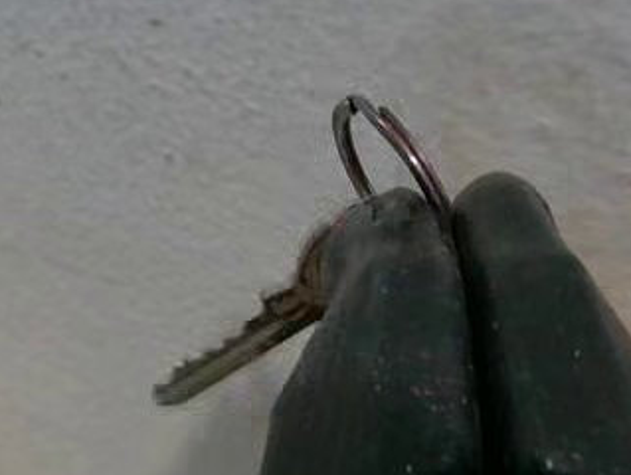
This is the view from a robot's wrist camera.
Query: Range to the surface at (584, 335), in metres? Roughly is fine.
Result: 0.07 m
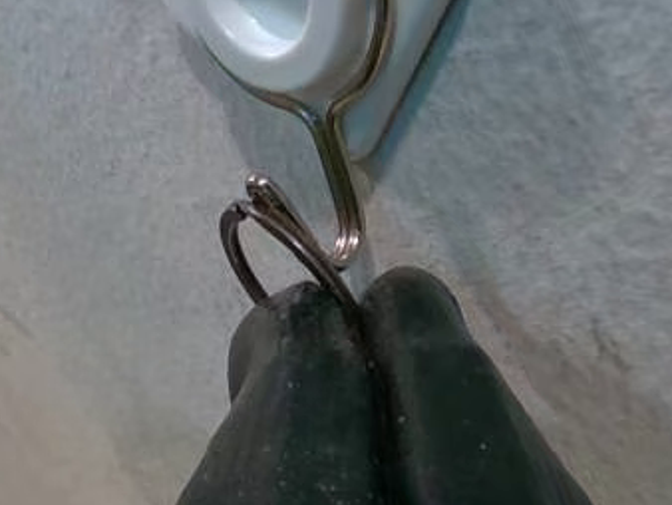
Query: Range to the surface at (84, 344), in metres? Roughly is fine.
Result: 0.24 m
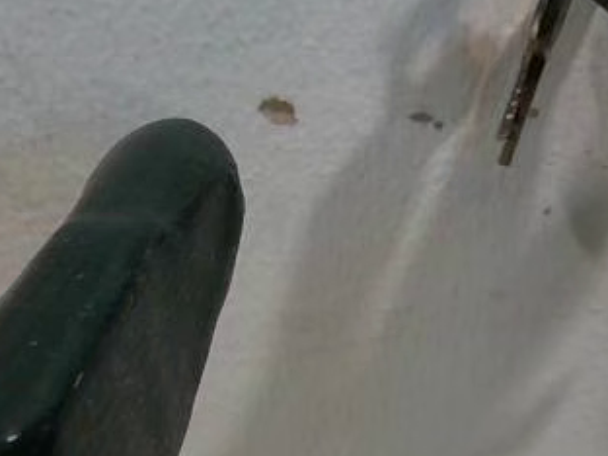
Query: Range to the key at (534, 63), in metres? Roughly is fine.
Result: 0.17 m
